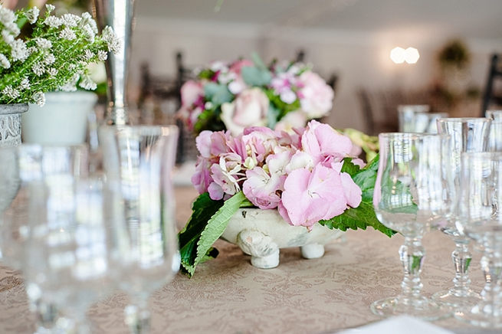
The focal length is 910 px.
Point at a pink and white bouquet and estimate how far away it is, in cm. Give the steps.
Pixel: (278, 183)
Edge pixels: (198, 197), (376, 169)
Span in pixels = √((376 - 198)² + (197 - 169)²) = 180 px
Physical span ≈ 16.4 cm
Depth = focal length × physical span / span in pixels = 910 × 16.4 / 180 = 82.9 cm
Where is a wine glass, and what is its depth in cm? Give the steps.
Pixel: (461, 253)
Edge pixels: (455, 306), (464, 118)
Span in pixels = √((464 - 455)² + (306 - 118)²) = 188 px
Physical span ≈ 16.8 cm
Depth = focal length × physical span / span in pixels = 910 × 16.8 / 188 = 81.3 cm
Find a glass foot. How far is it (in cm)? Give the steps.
Pixel: (410, 308)
Edge pixels: (371, 305), (451, 311)
Span in pixels = √((451 - 371)² + (311 - 305)²) = 80 px
Physical span ≈ 6.5 cm
Depth = focal length × physical span / span in pixels = 910 × 6.5 / 80 = 73.9 cm
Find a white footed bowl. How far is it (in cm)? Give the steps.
Pixel: (273, 236)
Edge pixels: (224, 230), (338, 237)
Span in pixels = √((338 - 224)² + (237 - 230)²) = 114 px
Physical span ≈ 10.7 cm
Depth = focal length × physical span / span in pixels = 910 × 10.7 / 114 = 85.4 cm
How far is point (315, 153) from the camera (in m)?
0.824
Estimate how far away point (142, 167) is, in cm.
66.3
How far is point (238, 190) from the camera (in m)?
0.840
